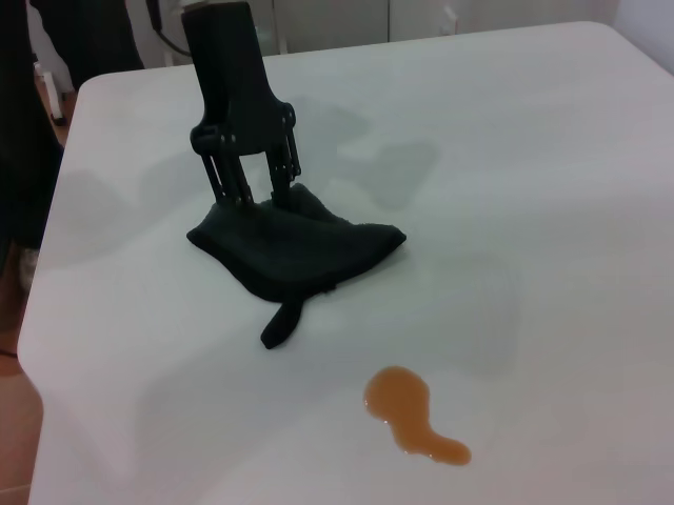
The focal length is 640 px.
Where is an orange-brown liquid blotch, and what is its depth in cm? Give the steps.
Location: (413, 418)
Endpoints: (376, 374), (456, 464)
Apparent span = √((456 - 376)² + (464 - 374)²) = 120 px
Physical span ≈ 7.1 cm
Distance = focal length · physical span / apparent span = 640 · 7.1 / 120 = 37.9 cm
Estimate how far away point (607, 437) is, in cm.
35.6
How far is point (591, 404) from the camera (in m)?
0.371
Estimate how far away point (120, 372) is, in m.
0.398
